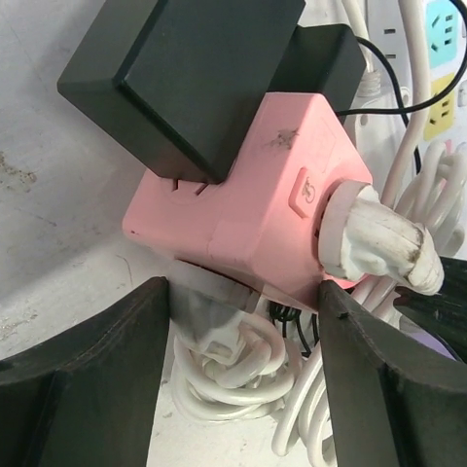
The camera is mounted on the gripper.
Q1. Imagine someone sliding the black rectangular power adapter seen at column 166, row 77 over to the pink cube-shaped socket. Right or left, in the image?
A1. Right

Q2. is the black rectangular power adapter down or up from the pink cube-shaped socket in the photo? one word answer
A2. Up

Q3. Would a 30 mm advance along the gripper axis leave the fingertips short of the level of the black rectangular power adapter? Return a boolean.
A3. False

